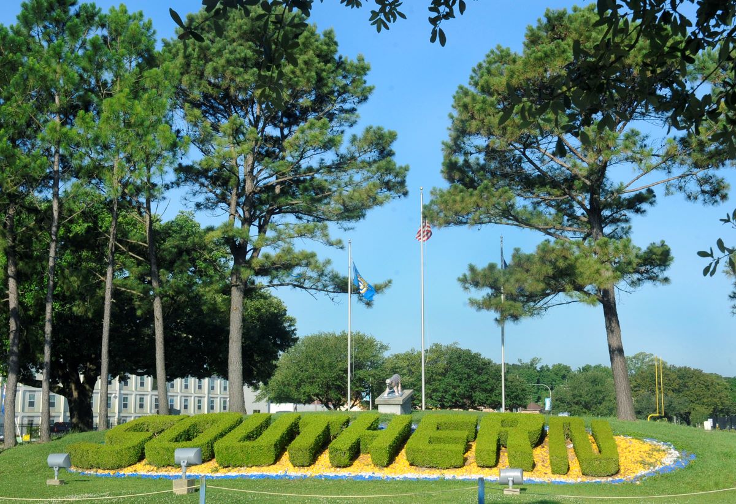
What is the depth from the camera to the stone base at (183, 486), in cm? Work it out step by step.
Edges: (172, 486), (198, 486)
Physical span across the view ≈ 44.3 cm
Span in the image = 198 - 172 = 26 px
Focal length ≈ 740 px
Depth = focal length · physical span / span in the image = 740 · 44.3 / 26 = 1260.8 cm
